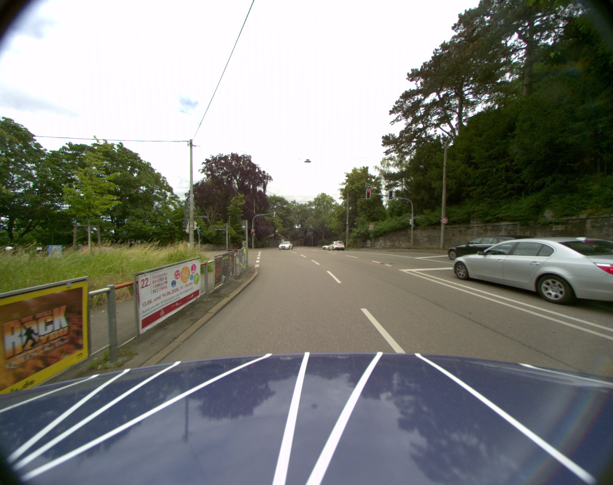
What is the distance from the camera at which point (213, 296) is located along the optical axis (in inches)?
223

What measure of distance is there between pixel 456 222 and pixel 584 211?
8.88 metres

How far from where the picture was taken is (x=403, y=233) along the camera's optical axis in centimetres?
2532

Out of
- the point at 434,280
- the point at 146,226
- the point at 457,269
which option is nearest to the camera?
the point at 457,269

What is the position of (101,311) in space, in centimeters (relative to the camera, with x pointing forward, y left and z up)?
(256, 245, -79)

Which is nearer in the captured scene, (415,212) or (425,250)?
(425,250)

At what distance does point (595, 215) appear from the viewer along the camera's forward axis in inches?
398

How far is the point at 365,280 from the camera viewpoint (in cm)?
877

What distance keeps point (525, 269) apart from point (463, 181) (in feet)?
51.5

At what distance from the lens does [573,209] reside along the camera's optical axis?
11.1m

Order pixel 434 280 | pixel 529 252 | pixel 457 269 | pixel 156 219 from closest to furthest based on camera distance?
1. pixel 529 252
2. pixel 457 269
3. pixel 434 280
4. pixel 156 219

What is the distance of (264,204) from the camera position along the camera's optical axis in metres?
41.6

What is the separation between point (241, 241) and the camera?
3480 centimetres

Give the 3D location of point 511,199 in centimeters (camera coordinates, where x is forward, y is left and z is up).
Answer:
(1495, -1418, 315)

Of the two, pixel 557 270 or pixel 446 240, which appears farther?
pixel 446 240

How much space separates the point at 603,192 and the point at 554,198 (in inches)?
74.4

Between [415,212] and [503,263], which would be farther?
[415,212]

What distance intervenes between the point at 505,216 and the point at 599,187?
499 cm

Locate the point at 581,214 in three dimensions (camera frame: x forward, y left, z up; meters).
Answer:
(10.49, -13.33, 1.50)

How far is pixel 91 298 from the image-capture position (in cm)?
464

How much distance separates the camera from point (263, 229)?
38.4m

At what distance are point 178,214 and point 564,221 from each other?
3345 cm

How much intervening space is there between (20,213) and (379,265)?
103 feet
